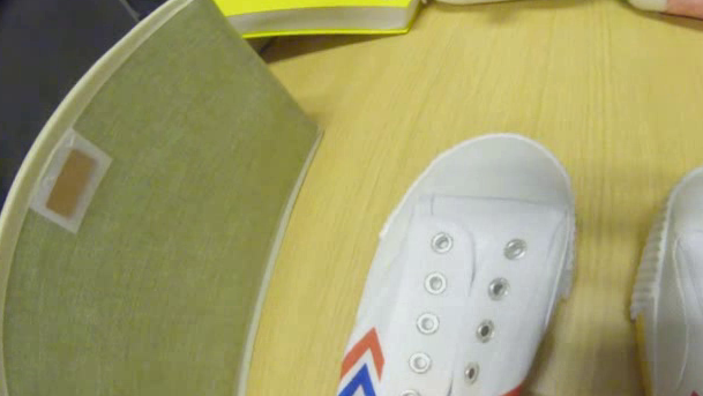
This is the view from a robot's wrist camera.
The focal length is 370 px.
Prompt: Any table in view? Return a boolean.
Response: true

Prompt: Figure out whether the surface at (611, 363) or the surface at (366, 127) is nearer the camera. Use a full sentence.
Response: Of the surface at (611, 363) and the surface at (366, 127), the one nearer the lens is the surface at (611, 363).

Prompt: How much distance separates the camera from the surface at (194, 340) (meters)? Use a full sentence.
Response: The surface at (194, 340) is at a depth of 0.182 m.

